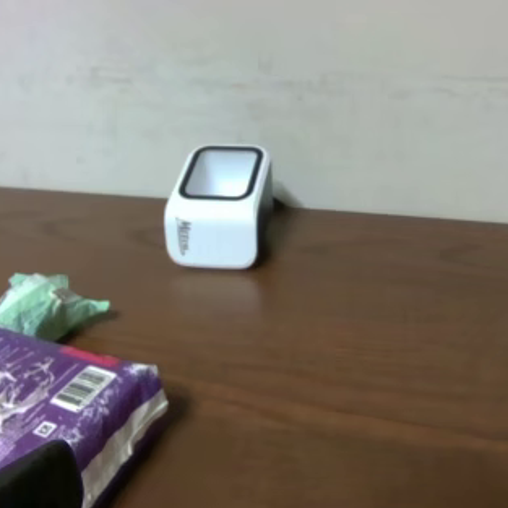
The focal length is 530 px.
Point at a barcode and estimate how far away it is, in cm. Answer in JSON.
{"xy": [93, 378], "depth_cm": 28.0}
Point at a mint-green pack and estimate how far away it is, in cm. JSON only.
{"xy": [38, 310], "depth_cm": 37.5}
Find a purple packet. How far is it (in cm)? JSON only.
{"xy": [17, 393], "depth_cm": 26.5}
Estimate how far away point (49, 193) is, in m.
0.67
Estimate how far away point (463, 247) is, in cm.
53.6
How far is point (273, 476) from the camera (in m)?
0.30
